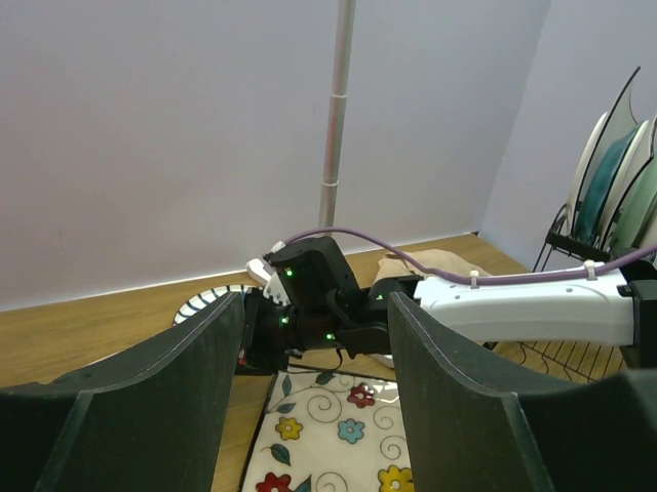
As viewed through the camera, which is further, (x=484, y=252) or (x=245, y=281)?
(x=484, y=252)

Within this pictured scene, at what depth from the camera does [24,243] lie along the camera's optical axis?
0.633 m

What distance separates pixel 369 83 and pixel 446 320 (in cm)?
54.7

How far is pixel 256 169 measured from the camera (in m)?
0.748

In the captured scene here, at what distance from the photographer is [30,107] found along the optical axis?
555mm

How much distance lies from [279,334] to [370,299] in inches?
4.51

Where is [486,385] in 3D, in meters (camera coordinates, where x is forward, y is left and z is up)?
(0.064, -0.025, -0.022)

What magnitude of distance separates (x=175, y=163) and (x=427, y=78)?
52.3 cm

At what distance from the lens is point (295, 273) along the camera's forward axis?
41.4 centimetres

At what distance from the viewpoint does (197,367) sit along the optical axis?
100mm

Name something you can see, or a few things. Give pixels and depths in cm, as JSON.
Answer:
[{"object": "floral plate", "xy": [339, 442], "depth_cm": 50.3}]

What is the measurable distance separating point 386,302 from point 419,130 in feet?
1.916

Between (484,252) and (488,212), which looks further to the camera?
(488,212)

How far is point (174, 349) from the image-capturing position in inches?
3.57

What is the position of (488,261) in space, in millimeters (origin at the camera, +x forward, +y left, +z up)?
(970, -380, -27)

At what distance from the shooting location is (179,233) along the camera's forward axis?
741mm

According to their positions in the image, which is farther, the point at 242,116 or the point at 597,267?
the point at 242,116

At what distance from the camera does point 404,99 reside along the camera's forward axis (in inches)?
32.14
